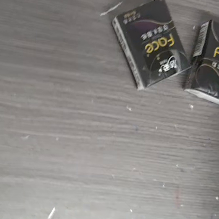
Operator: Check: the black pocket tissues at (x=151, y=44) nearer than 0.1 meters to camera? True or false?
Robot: false
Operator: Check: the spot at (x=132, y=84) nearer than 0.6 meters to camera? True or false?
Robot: true
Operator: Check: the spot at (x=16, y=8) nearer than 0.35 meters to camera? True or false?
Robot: true
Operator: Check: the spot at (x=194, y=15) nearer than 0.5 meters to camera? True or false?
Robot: true
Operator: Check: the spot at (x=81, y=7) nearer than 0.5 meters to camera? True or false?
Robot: true
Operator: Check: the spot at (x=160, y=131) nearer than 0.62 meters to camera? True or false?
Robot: true
